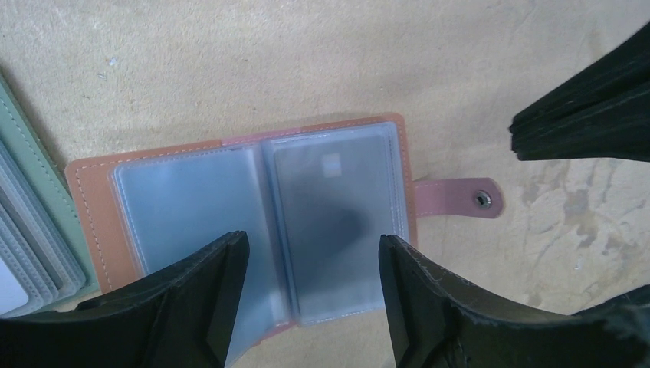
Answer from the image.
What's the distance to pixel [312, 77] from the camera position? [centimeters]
The depth is 17.0 cm.
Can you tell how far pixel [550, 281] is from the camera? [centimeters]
Maybe 24.0 cm.
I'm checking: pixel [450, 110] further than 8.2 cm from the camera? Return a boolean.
true
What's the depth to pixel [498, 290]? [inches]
Depth: 8.9 in.
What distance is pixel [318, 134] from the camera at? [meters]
0.155 m.
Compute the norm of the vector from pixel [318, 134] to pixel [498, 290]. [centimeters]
The distance is about 17.2 cm.
